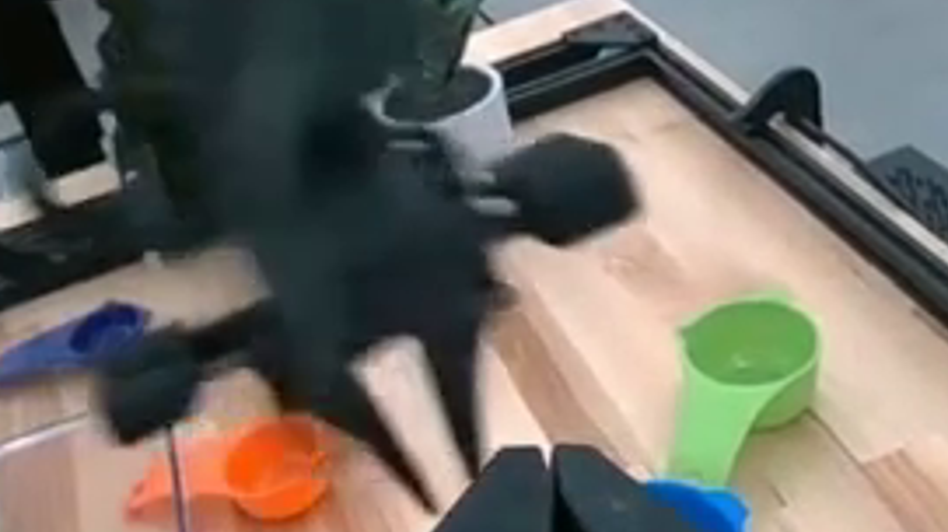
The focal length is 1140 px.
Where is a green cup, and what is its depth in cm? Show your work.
Position in the image: (753, 337)
Endpoints: (682, 387), (811, 397)
Apparent span = √((811 - 682)² + (397 - 387)²) = 129 px
True span ≈ 6.9 cm
Depth = focal length × true span / apparent span = 1140 × 6.9 / 129 = 61.0 cm
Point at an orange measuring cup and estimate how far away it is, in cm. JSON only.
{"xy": [257, 467], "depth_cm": 64.3}
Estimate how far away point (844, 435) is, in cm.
59.5
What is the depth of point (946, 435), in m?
0.579
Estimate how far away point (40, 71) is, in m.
1.159
